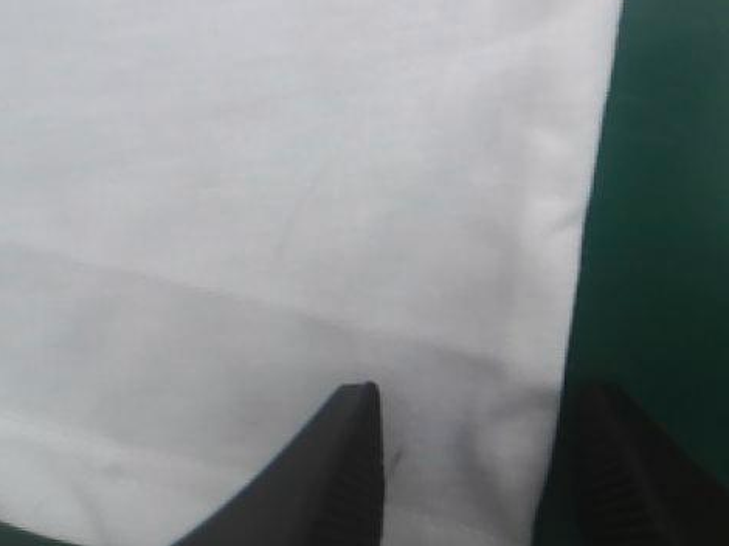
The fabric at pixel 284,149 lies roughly 2.1 in from the fingertips.
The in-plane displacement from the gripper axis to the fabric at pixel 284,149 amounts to 1.2 in left and 1.7 in up.
